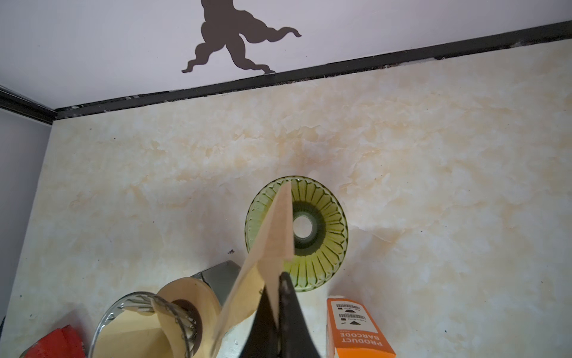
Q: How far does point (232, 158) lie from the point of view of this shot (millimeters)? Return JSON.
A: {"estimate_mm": 385}
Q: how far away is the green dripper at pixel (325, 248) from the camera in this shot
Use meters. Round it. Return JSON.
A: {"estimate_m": 0.20}
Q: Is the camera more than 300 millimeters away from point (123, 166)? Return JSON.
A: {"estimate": true}
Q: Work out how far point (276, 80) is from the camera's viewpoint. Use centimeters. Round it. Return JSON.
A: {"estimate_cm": 41}
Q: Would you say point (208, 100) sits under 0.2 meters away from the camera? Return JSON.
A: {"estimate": false}
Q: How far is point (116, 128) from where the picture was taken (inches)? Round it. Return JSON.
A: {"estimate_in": 19}
